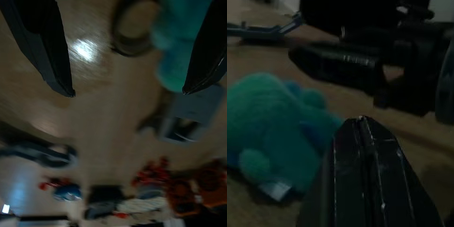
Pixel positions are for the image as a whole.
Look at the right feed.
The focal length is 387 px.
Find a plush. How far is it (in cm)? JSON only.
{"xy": [268, 127], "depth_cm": 28.1}
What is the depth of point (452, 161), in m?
0.33
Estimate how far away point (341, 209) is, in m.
0.07
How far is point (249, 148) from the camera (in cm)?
28.1
